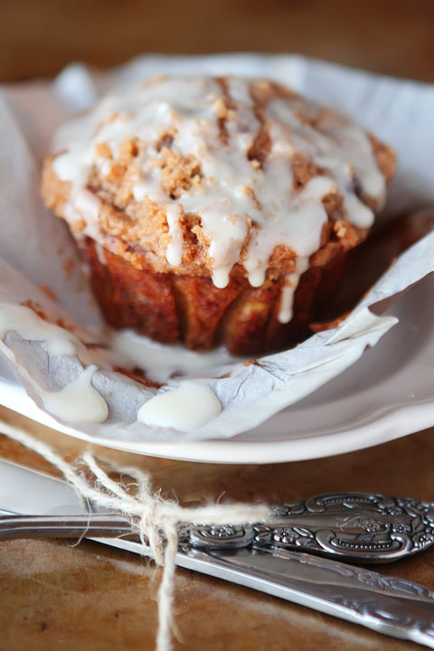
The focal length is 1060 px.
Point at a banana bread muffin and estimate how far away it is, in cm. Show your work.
Pixel: (213, 207)
Endpoints: (45, 202), (376, 210)
Apparent span = √((376 - 45)² + (210 - 202)²) = 331 px
Actual span ≈ 8.0 cm
Depth = focal length · actual span / apparent span = 1060 · 8.0 / 331 = 25.6 cm
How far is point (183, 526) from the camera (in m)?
0.217
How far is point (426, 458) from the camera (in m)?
0.243
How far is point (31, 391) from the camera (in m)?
0.217
